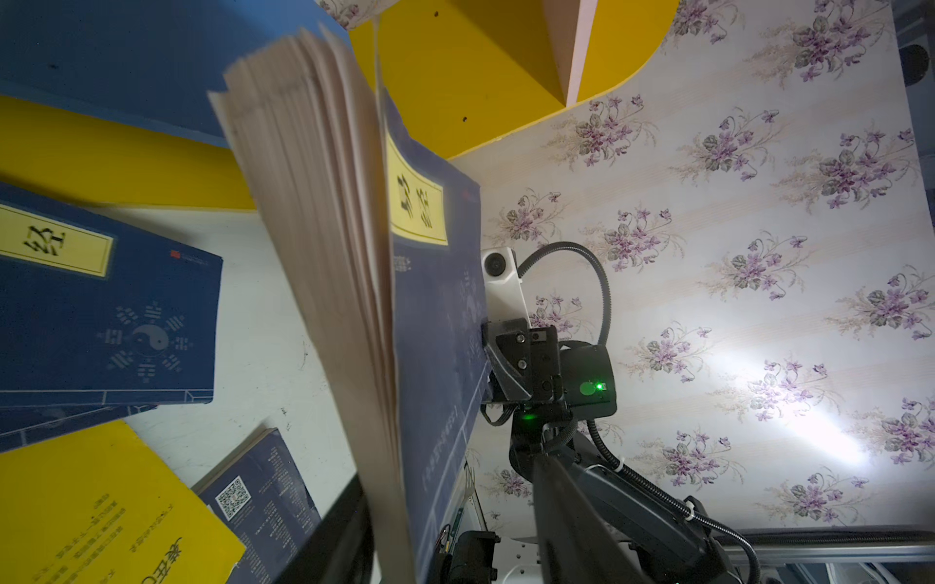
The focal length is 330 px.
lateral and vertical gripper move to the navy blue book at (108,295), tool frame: 25.8cm left, 2.5cm down
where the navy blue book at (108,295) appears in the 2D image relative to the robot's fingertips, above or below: above
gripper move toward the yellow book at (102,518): 23.5cm left, 13.6cm down, 7.1cm forward
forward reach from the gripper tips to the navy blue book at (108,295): 15.6cm
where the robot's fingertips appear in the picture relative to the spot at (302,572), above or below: above
